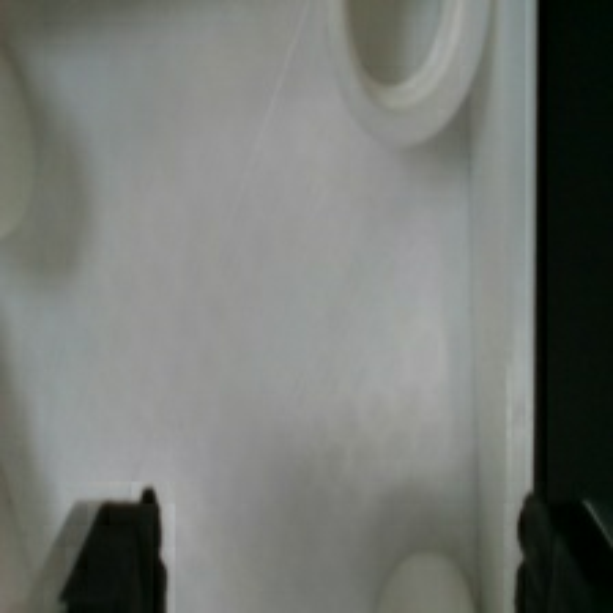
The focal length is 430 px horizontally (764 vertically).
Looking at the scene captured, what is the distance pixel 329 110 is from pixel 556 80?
6.1 centimetres

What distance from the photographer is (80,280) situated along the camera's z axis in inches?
5.00

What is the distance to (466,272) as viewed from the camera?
4.88 inches

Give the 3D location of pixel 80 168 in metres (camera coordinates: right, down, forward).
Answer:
(-0.064, -0.021, 0.120)

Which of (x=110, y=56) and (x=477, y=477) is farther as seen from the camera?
(x=477, y=477)

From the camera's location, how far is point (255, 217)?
122 millimetres

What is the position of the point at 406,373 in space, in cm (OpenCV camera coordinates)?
(2.9, 1.2, 13.1)

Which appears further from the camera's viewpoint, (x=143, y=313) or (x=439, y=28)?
(x=143, y=313)

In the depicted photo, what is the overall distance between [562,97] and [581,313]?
0.037 metres

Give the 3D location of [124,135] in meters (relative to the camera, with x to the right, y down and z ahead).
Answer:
(-0.051, -0.025, 0.118)

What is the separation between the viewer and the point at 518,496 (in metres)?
0.119

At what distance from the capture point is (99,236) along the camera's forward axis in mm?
124

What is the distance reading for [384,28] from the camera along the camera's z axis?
0.108m

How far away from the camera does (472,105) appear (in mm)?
110

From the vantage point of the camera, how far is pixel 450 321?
0.127 meters

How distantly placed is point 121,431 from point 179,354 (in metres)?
0.025

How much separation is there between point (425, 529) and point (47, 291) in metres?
0.124

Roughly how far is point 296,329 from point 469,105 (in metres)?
0.059

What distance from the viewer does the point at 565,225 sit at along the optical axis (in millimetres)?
123

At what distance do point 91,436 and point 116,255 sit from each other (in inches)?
1.43

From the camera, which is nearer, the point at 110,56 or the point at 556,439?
the point at 110,56
